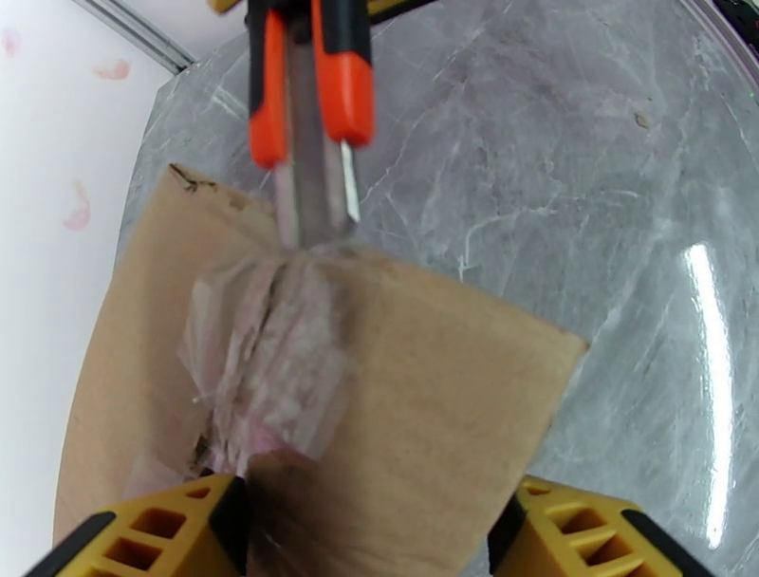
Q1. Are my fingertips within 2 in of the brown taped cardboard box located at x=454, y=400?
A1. Yes

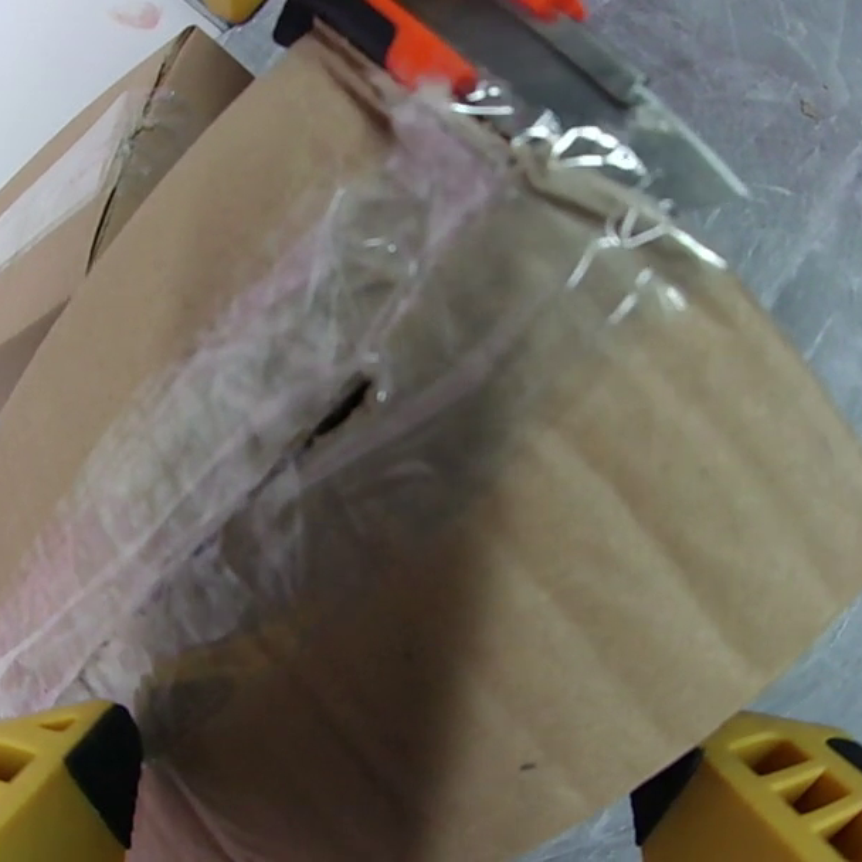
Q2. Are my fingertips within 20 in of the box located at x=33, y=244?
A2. Yes

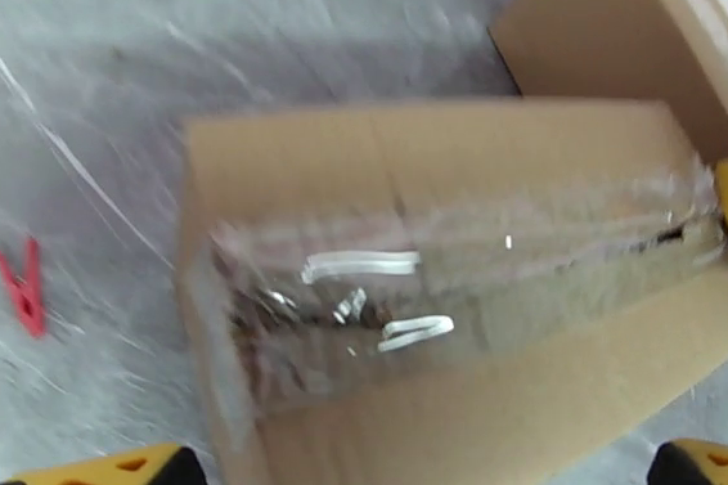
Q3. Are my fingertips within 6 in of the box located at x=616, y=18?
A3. No

